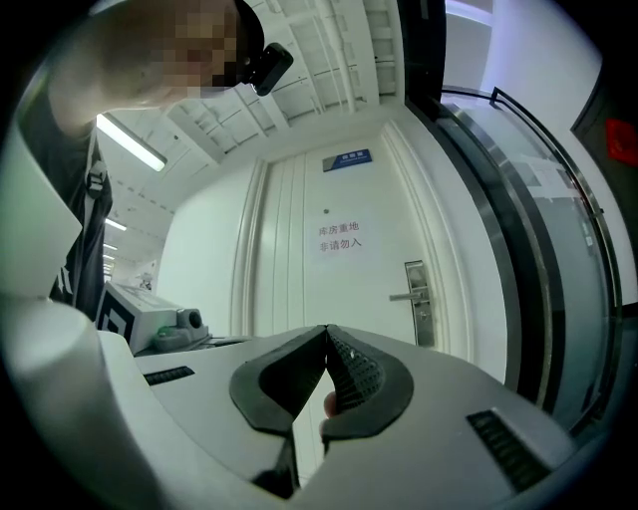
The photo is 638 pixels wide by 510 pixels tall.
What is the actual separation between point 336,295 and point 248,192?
84.1 centimetres

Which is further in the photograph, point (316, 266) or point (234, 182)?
point (234, 182)

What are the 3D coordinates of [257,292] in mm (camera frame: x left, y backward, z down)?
(315, -700, 193)

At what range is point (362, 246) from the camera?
612mm

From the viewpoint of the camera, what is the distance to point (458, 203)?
49.2 cm

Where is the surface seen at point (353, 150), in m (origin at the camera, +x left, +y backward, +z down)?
(-0.192, -0.790, -0.616)

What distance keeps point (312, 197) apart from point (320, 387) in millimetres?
874

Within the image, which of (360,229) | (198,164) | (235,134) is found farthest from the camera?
(198,164)

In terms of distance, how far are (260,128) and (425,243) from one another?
59.22 inches

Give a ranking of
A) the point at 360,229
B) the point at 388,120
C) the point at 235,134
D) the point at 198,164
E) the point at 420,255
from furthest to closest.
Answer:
the point at 198,164
the point at 235,134
the point at 388,120
the point at 360,229
the point at 420,255

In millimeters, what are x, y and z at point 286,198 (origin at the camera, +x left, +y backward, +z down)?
(198, -820, -314)

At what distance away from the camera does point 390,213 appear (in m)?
0.62

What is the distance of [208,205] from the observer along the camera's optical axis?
3.455ft

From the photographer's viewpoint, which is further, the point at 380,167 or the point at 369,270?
the point at 380,167

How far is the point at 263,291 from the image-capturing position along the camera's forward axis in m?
0.69

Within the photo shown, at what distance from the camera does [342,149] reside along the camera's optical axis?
0.82 metres

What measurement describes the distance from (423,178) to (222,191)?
4.415ft

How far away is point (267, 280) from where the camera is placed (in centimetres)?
70.1

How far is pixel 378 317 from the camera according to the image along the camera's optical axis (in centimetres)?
51.2

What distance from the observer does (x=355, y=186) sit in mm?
709

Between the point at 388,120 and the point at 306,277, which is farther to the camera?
the point at 388,120

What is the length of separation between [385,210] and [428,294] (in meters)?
0.39

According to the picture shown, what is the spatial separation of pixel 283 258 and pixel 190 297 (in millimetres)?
770
